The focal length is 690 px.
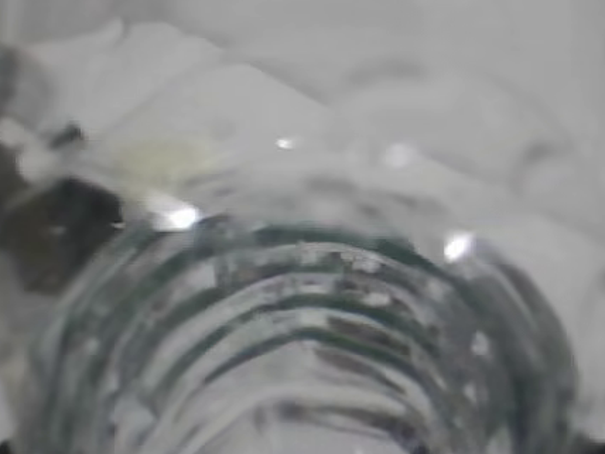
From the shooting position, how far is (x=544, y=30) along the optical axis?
54.6 cm

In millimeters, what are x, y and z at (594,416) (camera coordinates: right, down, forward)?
(175, 114, 423)

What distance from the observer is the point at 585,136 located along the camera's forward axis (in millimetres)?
558

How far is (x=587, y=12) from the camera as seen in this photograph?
20.49 inches

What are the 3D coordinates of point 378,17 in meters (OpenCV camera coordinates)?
(0.063, -0.176, 0.581)

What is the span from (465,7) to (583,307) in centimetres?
25.4

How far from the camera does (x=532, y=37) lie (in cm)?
55.2

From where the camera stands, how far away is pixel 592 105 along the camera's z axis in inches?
21.52

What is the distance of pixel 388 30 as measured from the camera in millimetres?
580

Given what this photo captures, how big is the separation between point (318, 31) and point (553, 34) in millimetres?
188

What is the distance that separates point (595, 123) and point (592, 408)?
0.233m

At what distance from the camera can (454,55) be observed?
1.884 ft

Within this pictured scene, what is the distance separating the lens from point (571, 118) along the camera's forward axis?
0.559 metres

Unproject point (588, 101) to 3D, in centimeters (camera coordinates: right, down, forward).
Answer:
(22.4, -9.9, 54.7)

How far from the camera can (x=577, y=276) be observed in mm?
535
